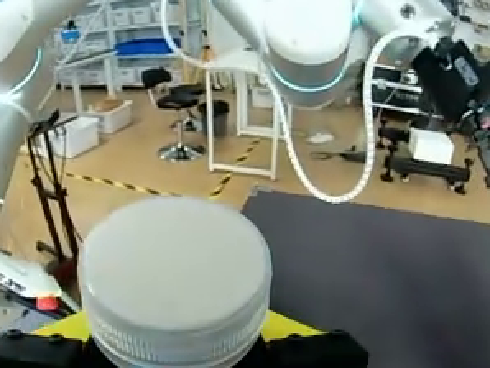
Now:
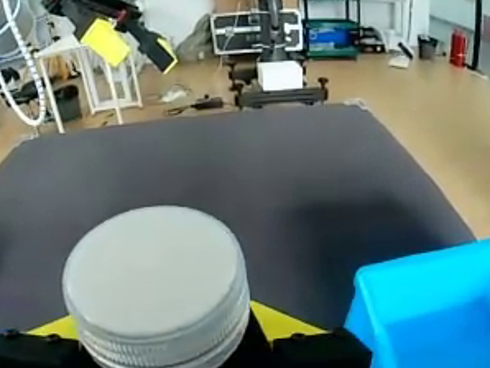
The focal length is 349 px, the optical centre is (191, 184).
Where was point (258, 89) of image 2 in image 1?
[408, 155]
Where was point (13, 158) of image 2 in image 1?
[259, 215]
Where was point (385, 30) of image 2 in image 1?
out of view
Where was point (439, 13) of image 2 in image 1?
out of view
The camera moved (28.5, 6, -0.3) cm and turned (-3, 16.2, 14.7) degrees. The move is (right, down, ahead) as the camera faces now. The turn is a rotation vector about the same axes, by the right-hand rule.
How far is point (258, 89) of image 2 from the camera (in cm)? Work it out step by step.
In image 1: (408, 155)
Lens distortion: too large to triangulate
Estimated depth ≈ 241.2 cm
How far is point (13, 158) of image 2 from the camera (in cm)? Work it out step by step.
In image 1: (259, 215)
Lens distortion: too large to triangulate
Estimated depth ≈ 58.7 cm
